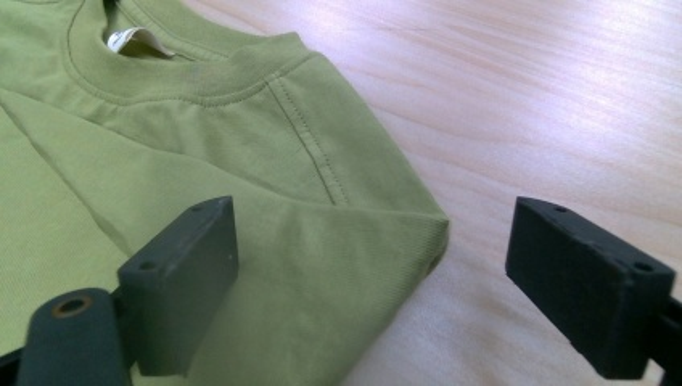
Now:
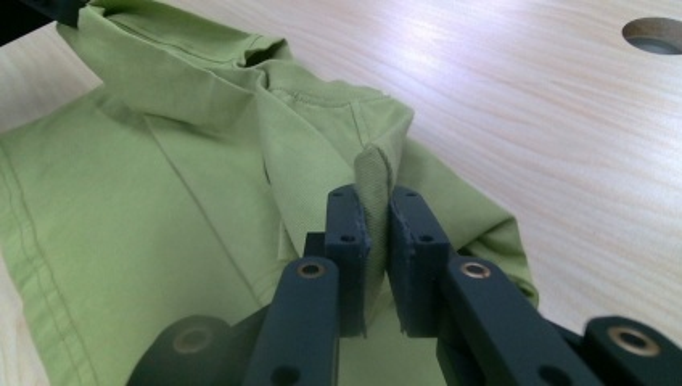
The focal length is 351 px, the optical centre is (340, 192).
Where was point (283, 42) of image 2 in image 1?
out of view
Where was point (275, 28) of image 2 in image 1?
out of view
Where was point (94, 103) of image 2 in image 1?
out of view
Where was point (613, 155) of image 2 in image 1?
[534, 125]
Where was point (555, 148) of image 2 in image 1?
[459, 121]
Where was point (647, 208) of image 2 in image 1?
[584, 201]
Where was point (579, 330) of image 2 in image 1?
out of view
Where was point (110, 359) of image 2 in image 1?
out of view
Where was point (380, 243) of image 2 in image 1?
moved
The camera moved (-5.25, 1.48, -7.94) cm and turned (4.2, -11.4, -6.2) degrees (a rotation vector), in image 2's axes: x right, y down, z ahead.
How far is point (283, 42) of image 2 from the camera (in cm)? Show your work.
Match in image 1: out of view, so can't triangulate
Estimated depth ≈ 29.4 cm
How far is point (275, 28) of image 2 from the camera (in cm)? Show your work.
Match in image 1: out of view, so can't triangulate
Estimated depth ≈ 34.3 cm
